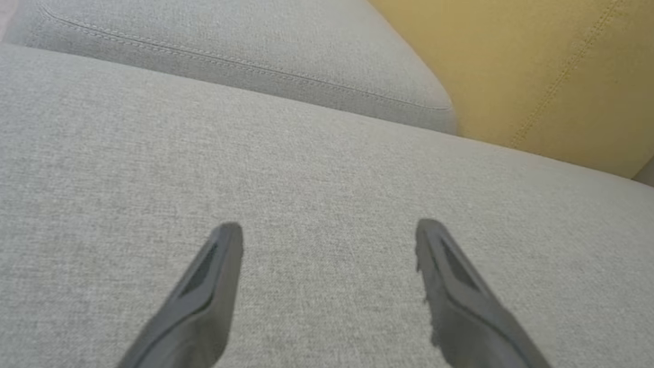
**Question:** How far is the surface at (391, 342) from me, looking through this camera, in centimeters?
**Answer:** 17.9

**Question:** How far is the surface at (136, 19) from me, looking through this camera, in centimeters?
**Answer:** 44.8

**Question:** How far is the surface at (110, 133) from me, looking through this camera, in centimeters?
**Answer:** 22.9

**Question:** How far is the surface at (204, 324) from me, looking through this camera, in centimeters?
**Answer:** 7.7

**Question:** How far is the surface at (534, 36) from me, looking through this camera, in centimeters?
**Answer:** 58.7

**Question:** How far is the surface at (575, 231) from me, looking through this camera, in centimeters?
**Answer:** 32.1

